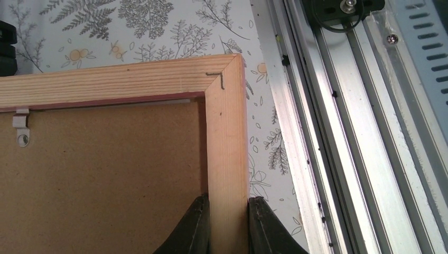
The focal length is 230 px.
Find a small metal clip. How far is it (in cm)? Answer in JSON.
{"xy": [22, 113], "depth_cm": 10.8}
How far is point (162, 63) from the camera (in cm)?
9.5
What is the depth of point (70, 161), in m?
0.107
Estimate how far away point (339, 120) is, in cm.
20.4
